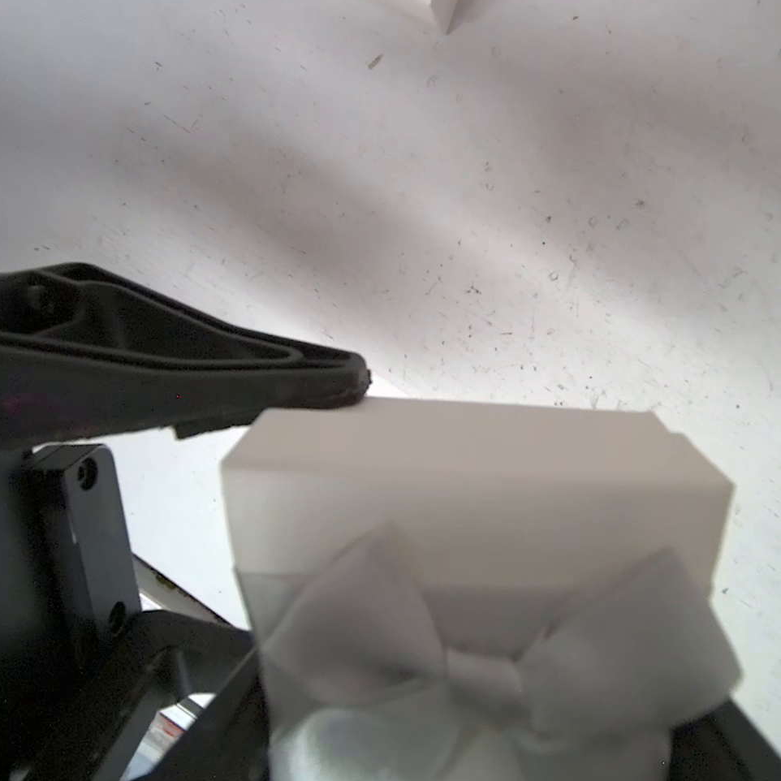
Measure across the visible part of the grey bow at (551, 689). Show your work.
Actual span ≈ 6.3 cm
Edge pixels: (266, 689), (731, 689)
Span in pixels = 731 − 266 = 465 px
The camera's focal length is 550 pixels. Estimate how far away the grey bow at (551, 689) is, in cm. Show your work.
Depth = focal length × actual span / span in pixels = 550 × 6.3 / 465 = 7.5 cm
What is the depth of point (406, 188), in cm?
26.0
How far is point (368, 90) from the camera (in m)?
0.256
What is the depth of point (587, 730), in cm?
7.4
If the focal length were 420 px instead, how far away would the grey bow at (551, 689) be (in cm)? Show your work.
Depth = focal length × actual span / span in pixels = 420 × 6.3 / 465 = 5.7 cm
